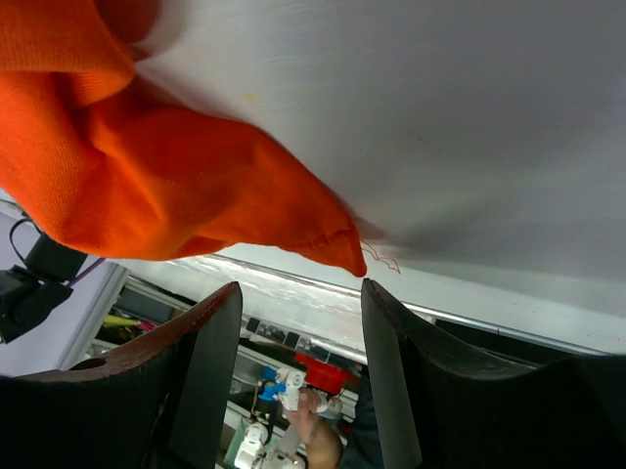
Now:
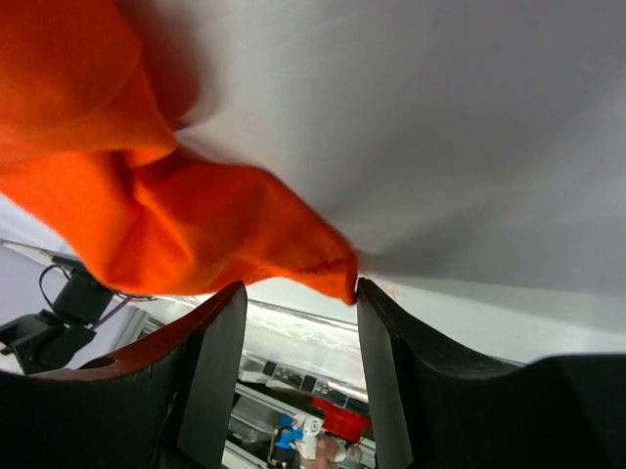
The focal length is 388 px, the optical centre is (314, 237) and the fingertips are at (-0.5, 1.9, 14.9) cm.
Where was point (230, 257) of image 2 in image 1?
[211, 220]
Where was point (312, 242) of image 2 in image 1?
[310, 210]
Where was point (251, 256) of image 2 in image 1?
[237, 221]
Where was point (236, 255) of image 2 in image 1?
[218, 219]
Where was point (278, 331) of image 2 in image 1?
[261, 290]
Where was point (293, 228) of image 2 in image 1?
[289, 193]
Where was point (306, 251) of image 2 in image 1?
[303, 220]
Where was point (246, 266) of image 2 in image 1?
[231, 231]
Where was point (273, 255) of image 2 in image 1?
[263, 222]
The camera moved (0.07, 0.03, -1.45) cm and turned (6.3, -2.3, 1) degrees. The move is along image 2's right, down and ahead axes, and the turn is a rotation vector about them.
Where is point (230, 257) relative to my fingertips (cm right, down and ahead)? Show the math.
In image 1: (211, 220)
Lens distortion: small
Without the rotation = (211, 220) rotated by (-6.3, 2.3, -1) degrees = (227, 264)
Shift in y = 264 − 257 = 7 px, too small to triangulate
Depth by eye ≈ 13.0 cm
Right of the camera = (x − centre x) × depth / focal length = (230 − 314) × 13.0 / 388 = -2.8 cm
Down from the camera = (y − centre y) × depth / focal length = (257 − 237) × 13.0 / 388 = 0.7 cm
Offset = (right, down, depth) − fingertips = (-2.8, 0.7, 13.0) − (-0.5, 1.9, 14.9) = (-2.3, -1.2, -1.9) cm
Between the fingers? no
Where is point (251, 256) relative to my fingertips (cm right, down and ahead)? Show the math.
In image 1: (237, 221)
Lens distortion: small
Without the rotation = (237, 221) rotated by (-6.3, 2.3, -1) degrees = (253, 265)
Shift in y = 265 − 256 = 9 px, too small to triangulate
Depth by eye ≈ 13.8 cm
Right of the camera = (x − centre x) × depth / focal length = (251 − 314) × 13.8 / 388 = -2.2 cm
Down from the camera = (y − centre y) × depth / focal length = (256 − 237) × 13.8 / 388 = 0.7 cm
Offset = (right, down, depth) − fingertips = (-2.2, 0.7, 13.8) − (-0.5, 1.9, 14.9) = (-1.7, -1.2, -1.1) cm
Between the fingers? maybe
